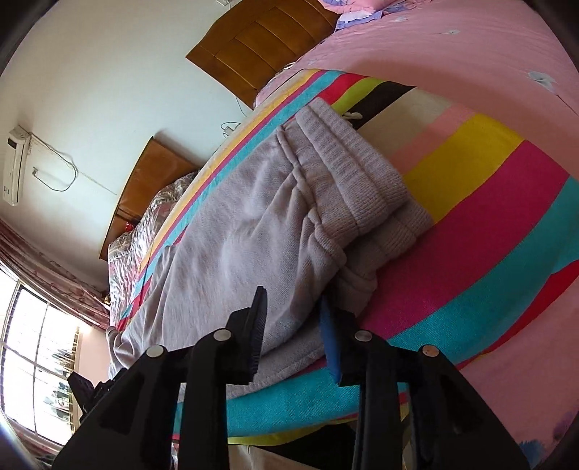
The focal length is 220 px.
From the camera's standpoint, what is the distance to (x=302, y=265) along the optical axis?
0.388ft

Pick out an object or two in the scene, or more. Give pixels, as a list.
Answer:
- pants [253, 224]

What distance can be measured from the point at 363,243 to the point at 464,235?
5.9 cm

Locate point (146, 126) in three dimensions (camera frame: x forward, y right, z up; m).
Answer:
(1.249, -1.082, 0.841)

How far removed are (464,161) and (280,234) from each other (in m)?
0.133

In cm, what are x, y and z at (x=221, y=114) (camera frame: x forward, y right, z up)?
(137.6, -51.2, 90.7)

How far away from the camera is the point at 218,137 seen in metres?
1.493

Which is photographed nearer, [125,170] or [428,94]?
[428,94]

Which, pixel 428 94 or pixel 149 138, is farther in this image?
pixel 149 138

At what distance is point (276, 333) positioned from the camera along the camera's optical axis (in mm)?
123

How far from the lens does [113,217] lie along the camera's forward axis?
5.176 feet

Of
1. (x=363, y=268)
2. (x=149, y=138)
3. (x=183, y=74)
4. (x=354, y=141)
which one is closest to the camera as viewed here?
(x=363, y=268)

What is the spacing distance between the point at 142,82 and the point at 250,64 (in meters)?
0.803

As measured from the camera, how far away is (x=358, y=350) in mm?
71

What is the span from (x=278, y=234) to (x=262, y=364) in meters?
0.088

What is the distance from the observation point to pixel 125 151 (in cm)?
130.1

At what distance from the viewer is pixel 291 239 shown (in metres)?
0.135

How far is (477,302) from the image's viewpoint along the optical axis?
7.6 centimetres
